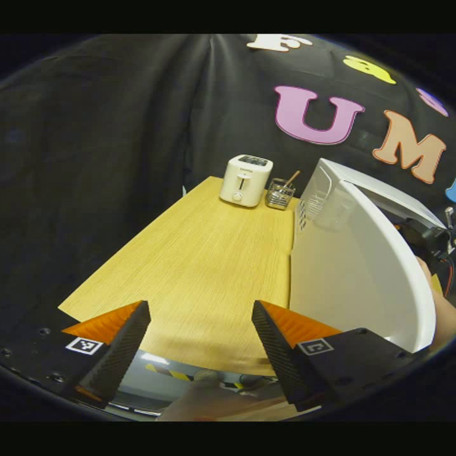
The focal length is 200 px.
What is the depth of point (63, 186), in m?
0.346
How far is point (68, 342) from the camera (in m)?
0.064
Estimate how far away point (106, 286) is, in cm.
29.2
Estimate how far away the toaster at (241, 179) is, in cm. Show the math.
True span: about 12.4 cm
Endpoints: (224, 174), (265, 186)
Span in the image = sqrt((265 - 224)^2 + (186 - 174)^2) = 43 px
Distance from the camera = focal length * true span / span in the image = 200 * 12.4 / 43 = 57.7 cm
